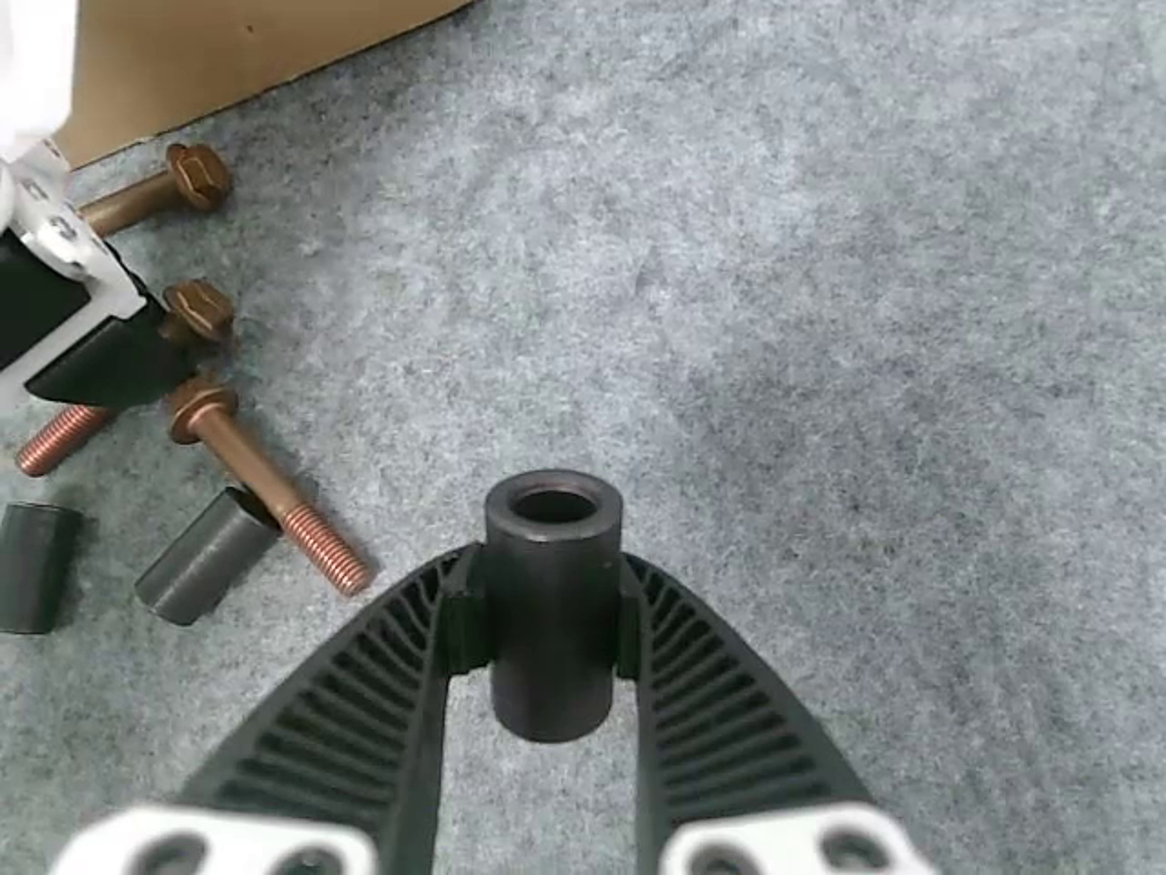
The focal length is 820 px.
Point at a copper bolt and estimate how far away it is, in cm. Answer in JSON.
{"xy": [195, 177], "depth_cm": 24.2}
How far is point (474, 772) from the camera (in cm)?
20.4
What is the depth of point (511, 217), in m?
0.240
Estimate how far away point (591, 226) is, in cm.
23.5
